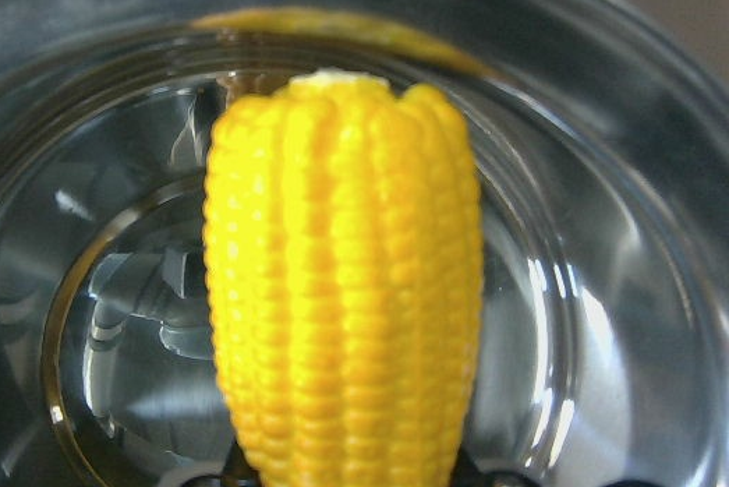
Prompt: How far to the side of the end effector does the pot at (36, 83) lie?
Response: 6.2cm left

